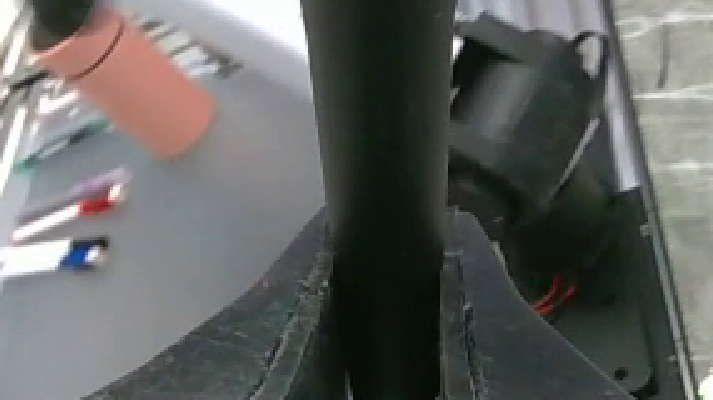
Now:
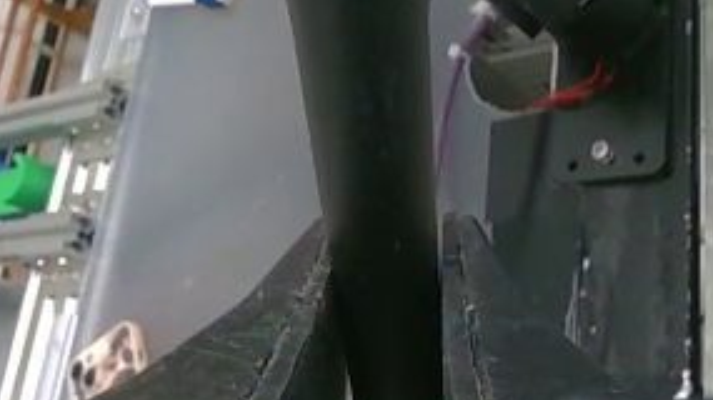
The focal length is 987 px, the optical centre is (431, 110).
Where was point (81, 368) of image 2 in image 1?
out of view
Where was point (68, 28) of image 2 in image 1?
out of view
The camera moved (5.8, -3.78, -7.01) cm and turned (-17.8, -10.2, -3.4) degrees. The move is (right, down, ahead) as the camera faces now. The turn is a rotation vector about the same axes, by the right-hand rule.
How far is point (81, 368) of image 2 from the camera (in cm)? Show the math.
In image 1: out of view, so can't triangulate
Estimated depth ≈ 72.9 cm
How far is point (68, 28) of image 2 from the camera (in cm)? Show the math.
In image 1: out of view, so can't triangulate
Estimated depth ≈ 217.9 cm
